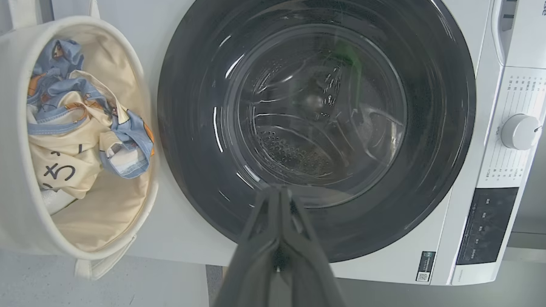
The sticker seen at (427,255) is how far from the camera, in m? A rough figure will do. Approx. 0.53 meters
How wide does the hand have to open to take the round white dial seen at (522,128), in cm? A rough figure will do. Approx. 5 centimeters
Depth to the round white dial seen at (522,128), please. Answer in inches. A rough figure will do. Approx. 17 inches
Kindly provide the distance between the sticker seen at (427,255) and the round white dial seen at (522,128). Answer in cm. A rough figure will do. Approx. 26 centimeters
